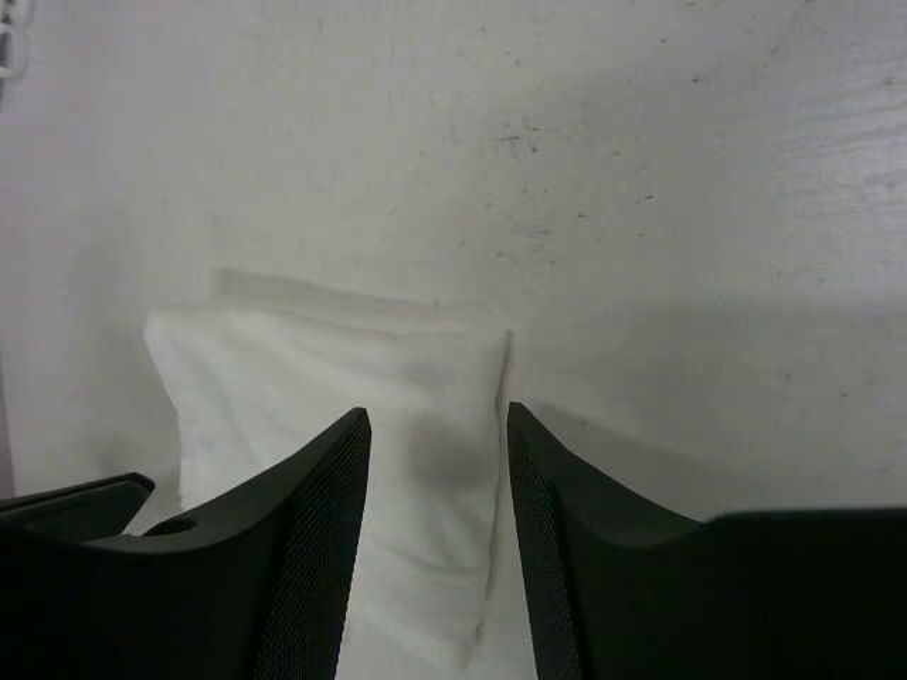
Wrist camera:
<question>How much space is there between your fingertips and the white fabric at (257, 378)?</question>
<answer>approx 9.5cm</answer>
